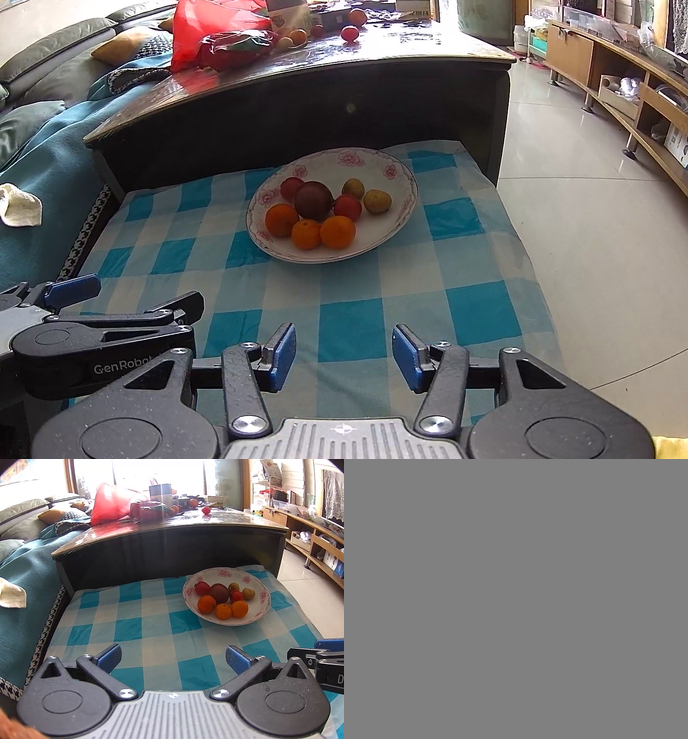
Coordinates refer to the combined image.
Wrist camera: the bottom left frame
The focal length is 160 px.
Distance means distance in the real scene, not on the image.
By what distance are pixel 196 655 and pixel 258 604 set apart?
0.542ft

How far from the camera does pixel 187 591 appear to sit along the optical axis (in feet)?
1.067

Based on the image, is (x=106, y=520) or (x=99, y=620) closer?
(x=99, y=620)

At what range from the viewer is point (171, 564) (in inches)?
14.84

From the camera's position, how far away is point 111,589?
38.1 cm

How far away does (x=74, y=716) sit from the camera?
4.0cm

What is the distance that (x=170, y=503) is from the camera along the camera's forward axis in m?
0.546

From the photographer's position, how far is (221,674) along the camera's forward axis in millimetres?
217

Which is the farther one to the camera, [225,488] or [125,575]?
[225,488]

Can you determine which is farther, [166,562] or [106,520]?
[106,520]

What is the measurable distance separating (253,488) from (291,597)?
2.246 meters

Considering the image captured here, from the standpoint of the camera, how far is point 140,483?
1.852 meters

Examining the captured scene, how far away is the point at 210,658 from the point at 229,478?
2967mm

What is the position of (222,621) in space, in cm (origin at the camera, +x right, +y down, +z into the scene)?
(9.0, 2.4, 27.9)

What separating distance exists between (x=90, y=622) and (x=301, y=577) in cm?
125.4

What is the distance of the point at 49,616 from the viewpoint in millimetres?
298

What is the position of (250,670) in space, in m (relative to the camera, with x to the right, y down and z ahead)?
(0.043, 0.034, 0.077)

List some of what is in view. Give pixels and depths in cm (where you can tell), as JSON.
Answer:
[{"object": "white flowered plate", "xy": [223, 573], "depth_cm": 36.5}, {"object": "teal-covered sofa", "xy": [22, 580]}, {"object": "dark plum", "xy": [220, 593], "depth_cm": 29.4}, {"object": "dark glass-topped table", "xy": [172, 524]}, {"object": "red bag", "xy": [111, 503], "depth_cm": 51.7}]
